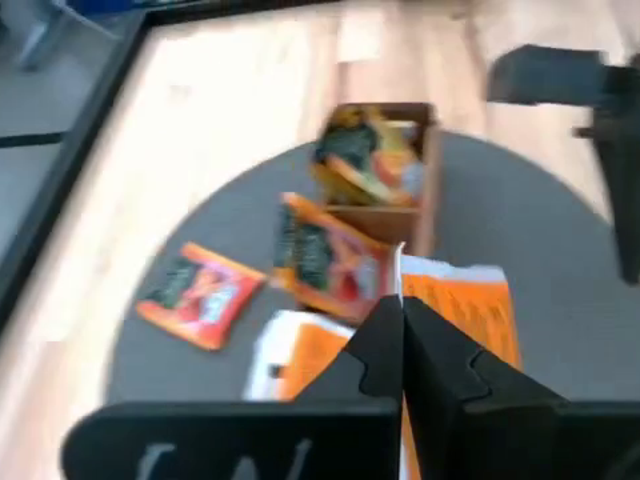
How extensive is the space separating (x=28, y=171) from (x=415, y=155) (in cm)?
199.0

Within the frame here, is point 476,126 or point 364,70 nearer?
point 476,126

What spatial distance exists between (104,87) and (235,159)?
198 millimetres

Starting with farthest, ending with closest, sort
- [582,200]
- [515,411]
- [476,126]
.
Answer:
[476,126]
[582,200]
[515,411]

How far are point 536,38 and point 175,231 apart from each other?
38.5cm

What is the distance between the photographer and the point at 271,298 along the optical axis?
0.320 meters

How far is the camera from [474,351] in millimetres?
72

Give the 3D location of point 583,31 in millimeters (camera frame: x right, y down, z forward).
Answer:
(257, -204, 396)

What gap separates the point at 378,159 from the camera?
11.44 inches

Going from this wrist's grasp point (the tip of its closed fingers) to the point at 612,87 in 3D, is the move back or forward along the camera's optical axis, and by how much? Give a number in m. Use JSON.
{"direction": "forward", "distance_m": 0.054}

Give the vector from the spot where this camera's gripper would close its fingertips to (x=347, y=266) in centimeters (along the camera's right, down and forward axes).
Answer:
(-0.3, -0.4, 16.4)

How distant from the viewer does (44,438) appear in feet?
1.002

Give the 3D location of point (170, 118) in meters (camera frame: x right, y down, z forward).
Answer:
(-0.153, -0.126, 0.462)

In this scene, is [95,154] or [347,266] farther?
[95,154]

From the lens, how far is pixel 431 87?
15.79 inches

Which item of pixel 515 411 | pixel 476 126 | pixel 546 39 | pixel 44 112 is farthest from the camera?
pixel 44 112

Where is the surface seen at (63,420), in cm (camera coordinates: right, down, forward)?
(-17.4, 12.3, 30.9)

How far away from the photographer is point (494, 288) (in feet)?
0.433

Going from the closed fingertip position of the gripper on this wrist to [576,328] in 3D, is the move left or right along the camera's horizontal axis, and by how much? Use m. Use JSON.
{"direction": "right", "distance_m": 0.140}

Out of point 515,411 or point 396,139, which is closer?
point 515,411

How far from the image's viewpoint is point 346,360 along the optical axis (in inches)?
2.80

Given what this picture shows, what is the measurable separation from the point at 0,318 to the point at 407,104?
351mm

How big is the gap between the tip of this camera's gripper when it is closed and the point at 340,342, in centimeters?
13.5

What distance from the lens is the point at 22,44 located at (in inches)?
95.60

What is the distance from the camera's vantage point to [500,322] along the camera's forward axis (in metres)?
0.126

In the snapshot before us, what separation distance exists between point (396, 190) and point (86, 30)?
105.20 inches

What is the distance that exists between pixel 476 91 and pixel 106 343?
1.223 feet
